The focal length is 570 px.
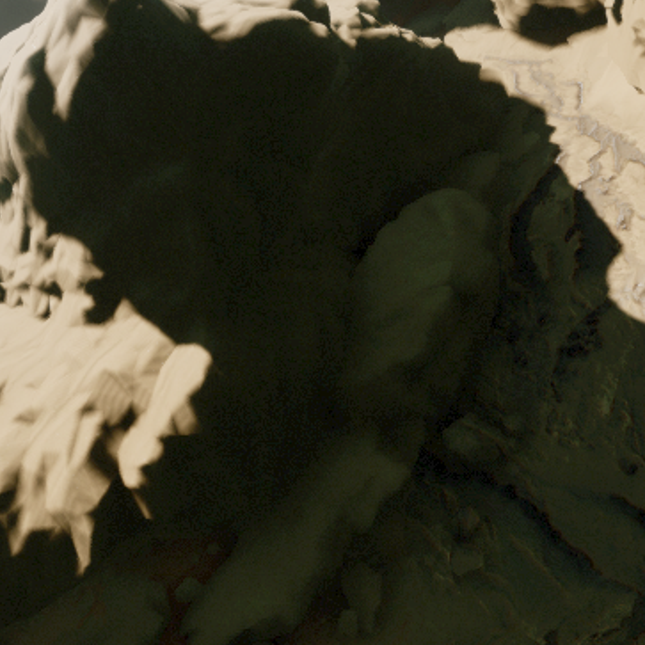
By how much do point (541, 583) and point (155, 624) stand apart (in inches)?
291

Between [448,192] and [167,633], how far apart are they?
41.2ft

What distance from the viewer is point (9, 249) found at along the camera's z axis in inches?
548

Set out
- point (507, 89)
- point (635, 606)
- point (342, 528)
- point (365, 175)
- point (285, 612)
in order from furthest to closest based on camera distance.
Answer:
1. point (507, 89)
2. point (365, 175)
3. point (342, 528)
4. point (285, 612)
5. point (635, 606)

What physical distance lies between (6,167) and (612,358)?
46.3ft

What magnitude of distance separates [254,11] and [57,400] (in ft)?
28.4

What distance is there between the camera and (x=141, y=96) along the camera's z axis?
10.4 meters

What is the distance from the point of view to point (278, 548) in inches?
466

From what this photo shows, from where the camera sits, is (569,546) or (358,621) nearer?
(569,546)

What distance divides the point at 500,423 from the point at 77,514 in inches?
334

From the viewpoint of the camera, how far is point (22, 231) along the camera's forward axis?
43.0 feet

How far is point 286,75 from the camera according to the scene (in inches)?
454

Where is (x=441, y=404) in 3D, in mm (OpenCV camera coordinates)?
(2633, 1766, 13067)

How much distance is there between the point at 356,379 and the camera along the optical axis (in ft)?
42.8

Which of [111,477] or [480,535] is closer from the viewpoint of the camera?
[111,477]

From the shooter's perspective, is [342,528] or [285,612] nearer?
[285,612]

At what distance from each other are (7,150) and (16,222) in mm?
1747

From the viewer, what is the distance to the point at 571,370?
12522mm

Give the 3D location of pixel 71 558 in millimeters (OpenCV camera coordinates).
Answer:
(-4424, 4106, 10263)

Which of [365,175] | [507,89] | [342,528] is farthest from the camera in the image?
[507,89]

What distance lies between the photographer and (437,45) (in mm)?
18465

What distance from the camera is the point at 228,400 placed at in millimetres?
10410

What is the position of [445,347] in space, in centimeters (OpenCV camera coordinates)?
(277, 51, 1319)
